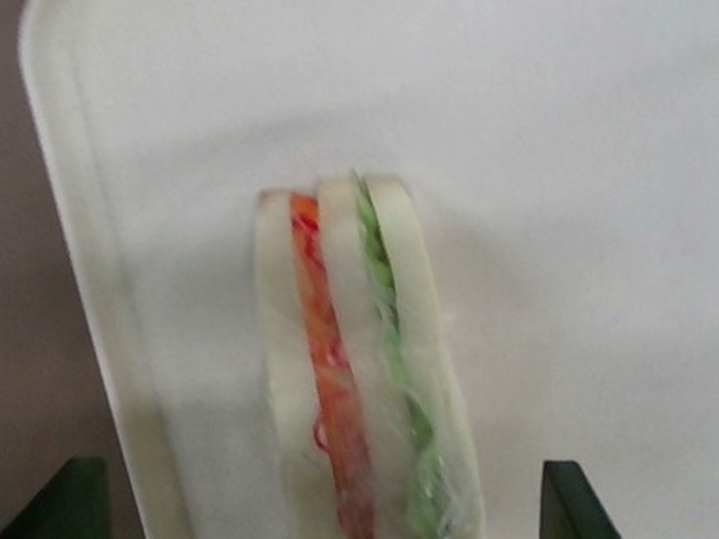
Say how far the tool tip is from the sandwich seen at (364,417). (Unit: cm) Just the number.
1.8
